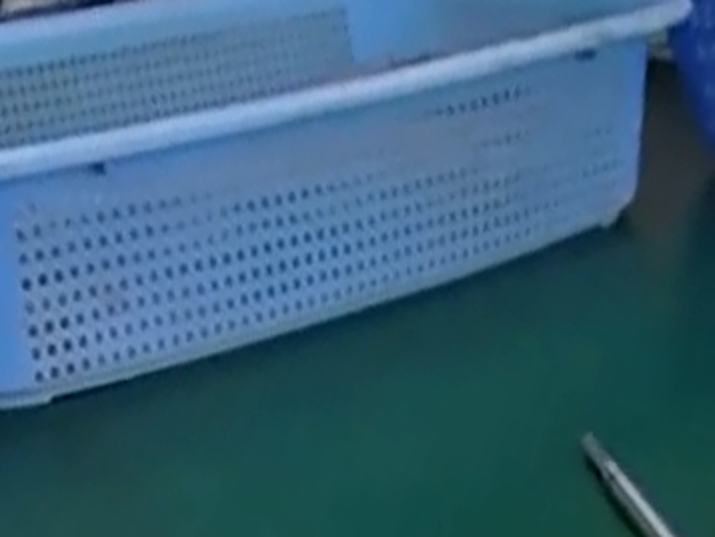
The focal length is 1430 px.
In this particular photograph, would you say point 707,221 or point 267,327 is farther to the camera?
point 707,221

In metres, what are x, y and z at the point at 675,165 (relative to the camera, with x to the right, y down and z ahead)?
(0.137, -0.044, 0.607)

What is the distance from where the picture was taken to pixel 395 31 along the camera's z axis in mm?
612

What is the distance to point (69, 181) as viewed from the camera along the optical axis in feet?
1.346

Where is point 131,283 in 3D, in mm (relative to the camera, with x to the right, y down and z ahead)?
(-70, 5, 444)

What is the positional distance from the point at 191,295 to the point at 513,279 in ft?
0.422

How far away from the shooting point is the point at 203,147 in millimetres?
424

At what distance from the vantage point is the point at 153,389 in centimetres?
46.2

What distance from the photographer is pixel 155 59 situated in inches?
24.27

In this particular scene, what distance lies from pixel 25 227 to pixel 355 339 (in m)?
0.129

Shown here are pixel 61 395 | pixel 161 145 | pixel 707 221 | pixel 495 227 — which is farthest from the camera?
pixel 707 221

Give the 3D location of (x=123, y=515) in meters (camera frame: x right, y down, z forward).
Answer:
(-0.076, 0.080, 0.469)

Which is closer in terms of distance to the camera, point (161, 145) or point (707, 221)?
point (161, 145)

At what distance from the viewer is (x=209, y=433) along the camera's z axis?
46.1cm

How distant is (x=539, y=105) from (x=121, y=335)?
0.164 metres

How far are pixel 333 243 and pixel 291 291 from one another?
0.021 m

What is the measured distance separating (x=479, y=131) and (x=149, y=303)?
0.421 feet

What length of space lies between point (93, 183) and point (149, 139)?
1.00 inches

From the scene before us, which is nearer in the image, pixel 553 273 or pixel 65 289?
pixel 65 289

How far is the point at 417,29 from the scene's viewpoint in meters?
0.604

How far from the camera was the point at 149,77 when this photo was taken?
613 millimetres

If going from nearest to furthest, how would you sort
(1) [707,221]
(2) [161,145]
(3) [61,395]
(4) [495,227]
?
(2) [161,145] → (3) [61,395] → (4) [495,227] → (1) [707,221]

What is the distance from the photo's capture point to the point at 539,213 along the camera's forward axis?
1.721 ft
